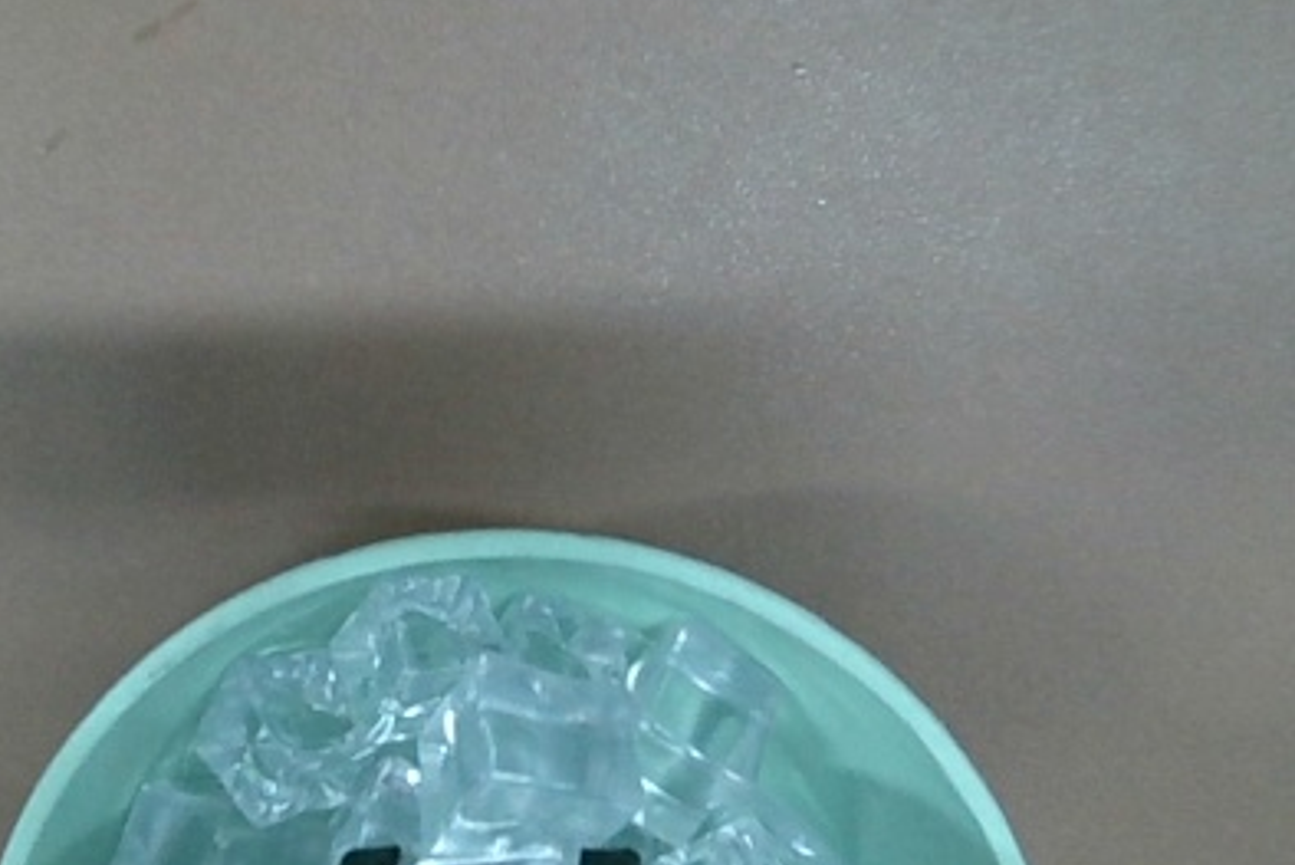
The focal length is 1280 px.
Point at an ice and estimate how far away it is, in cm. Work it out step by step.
Pixel: (524, 748)
Endpoints: (422, 751), (632, 751)
Span in pixels = 632 - 422 = 210 px
Actual span: about 3.0 cm
Depth = focal length * actual span / span in pixels = 1280 * 3.0 / 210 = 18.3 cm
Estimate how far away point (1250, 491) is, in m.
0.20
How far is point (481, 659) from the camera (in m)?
0.18
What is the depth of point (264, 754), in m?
0.18
